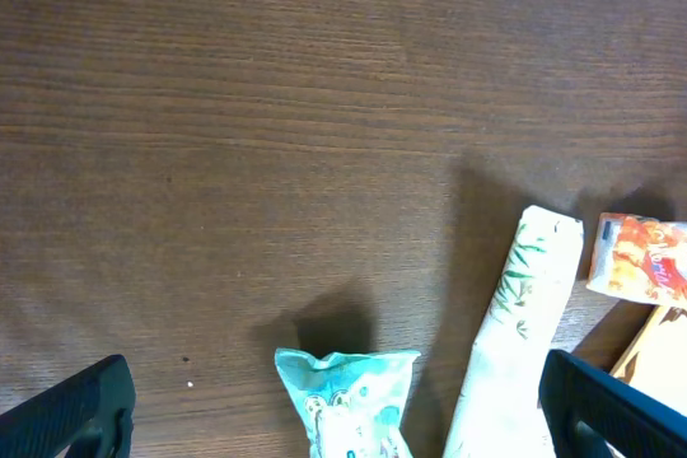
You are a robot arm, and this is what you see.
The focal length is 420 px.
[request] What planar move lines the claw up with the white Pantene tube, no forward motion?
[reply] right by 9.6 cm and down by 13.7 cm
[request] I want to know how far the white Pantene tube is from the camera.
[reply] approximately 25.0 cm
